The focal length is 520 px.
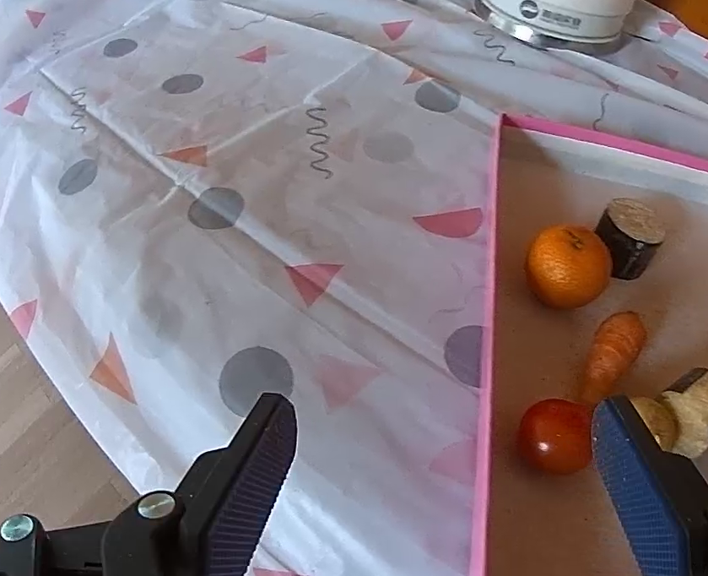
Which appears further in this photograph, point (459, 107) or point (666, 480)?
point (459, 107)

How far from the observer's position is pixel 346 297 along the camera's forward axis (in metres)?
0.23

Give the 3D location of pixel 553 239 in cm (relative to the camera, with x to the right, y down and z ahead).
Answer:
(8.7, -2.1, 21.4)

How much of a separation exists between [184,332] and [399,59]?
265 mm

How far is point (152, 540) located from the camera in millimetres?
70

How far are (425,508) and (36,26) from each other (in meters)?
0.54

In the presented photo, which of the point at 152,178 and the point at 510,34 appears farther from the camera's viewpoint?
the point at 510,34

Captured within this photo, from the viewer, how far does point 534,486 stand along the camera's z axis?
18.0cm

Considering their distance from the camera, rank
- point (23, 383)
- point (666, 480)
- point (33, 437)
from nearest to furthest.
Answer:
1. point (666, 480)
2. point (33, 437)
3. point (23, 383)

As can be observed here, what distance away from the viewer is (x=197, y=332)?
0.730 feet

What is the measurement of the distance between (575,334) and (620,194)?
0.386ft

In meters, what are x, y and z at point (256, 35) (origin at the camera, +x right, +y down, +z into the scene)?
(-0.088, -0.208, 0.393)

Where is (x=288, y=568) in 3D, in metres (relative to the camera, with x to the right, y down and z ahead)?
(-0.030, 0.109, 0.182)

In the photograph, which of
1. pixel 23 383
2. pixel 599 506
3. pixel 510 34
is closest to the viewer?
pixel 599 506

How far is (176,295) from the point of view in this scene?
23.3 centimetres

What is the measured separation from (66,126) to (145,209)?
124 millimetres

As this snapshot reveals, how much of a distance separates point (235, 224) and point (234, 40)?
0.717 ft

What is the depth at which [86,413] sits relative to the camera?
0.744ft

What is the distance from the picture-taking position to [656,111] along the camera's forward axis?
32.6 centimetres

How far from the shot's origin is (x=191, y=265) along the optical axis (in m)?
0.24

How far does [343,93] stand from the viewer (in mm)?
339

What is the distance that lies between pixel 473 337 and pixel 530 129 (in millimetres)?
140

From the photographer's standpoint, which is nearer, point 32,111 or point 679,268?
point 679,268
